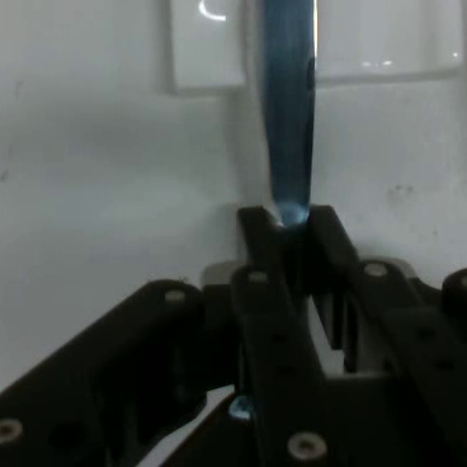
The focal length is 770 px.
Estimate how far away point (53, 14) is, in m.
0.226
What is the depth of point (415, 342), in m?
0.115
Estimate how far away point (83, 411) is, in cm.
10.9
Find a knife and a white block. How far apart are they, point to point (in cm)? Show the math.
Knife: at (287, 48), depth ~ 17.9 cm
White block: at (387, 36), depth ~ 19.1 cm
Gap across the image ~ 2.7 cm
Depth gap = 19.1 - 17.9 = 1.2 cm
Total distance = sqrt(gap across the image**2 + depth gap**2) = sqrt(2.7**2 + 1.2**2) = 3.0 cm
